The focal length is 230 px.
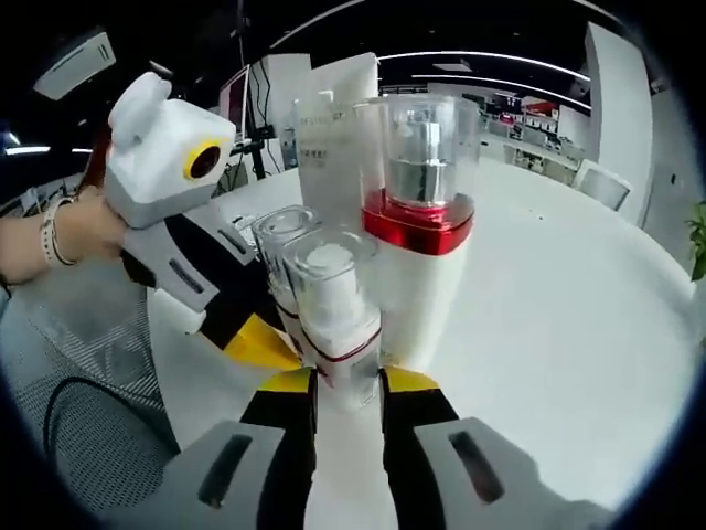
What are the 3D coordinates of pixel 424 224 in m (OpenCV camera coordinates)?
(0.023, -0.013, 0.069)

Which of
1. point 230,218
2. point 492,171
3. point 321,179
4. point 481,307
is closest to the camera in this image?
point 321,179

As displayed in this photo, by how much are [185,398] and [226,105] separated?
86.6cm

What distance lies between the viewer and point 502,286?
0.21 m

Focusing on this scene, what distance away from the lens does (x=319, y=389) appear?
0.15 meters

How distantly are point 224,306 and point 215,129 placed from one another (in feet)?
0.32

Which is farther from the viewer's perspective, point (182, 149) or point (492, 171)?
point (492, 171)

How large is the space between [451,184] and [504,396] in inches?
6.08

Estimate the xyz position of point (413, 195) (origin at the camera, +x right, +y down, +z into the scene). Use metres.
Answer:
(0.020, -0.022, 0.072)

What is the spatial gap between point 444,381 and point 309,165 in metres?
0.16

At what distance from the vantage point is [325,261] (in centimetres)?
7.4

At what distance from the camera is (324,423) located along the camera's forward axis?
127mm

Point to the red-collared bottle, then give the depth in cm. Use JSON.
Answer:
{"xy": [419, 254], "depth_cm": 7.5}

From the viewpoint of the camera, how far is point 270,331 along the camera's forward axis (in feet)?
0.41

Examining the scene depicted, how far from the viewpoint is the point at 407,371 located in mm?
99

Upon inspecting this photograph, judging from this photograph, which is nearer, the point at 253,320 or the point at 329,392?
the point at 253,320

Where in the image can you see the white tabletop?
[574, 309]

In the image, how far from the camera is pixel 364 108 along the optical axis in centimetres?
7.1

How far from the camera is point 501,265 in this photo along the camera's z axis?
0.786 feet

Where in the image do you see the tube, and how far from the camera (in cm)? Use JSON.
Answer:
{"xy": [331, 133], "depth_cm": 8.6}
